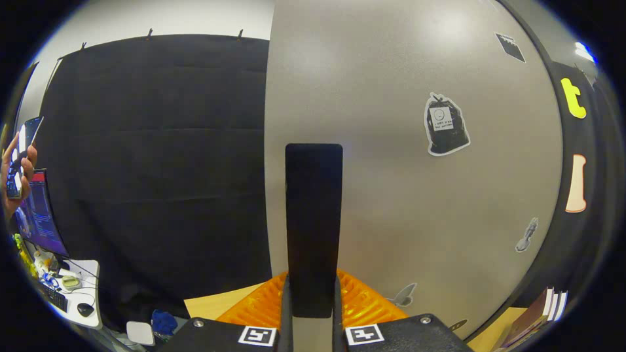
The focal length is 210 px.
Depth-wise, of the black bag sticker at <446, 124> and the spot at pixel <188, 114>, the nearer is the black bag sticker at <446, 124>.
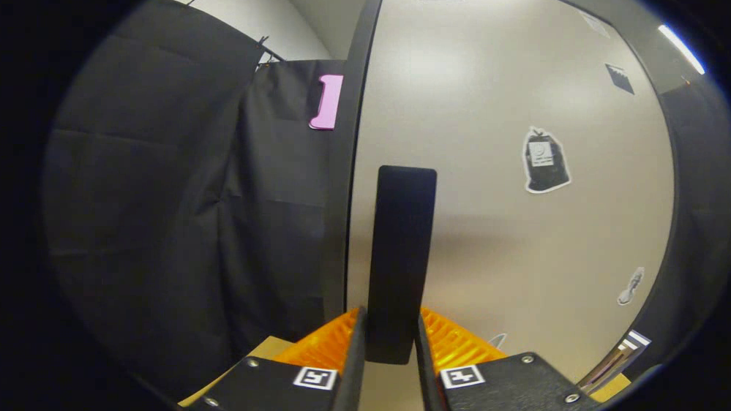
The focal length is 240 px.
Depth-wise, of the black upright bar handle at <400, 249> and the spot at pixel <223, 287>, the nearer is the black upright bar handle at <400, 249>.
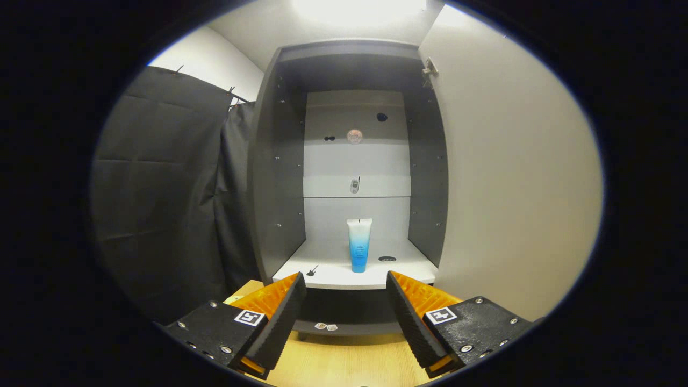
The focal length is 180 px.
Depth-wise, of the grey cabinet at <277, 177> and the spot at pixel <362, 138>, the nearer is the grey cabinet at <277, 177>.
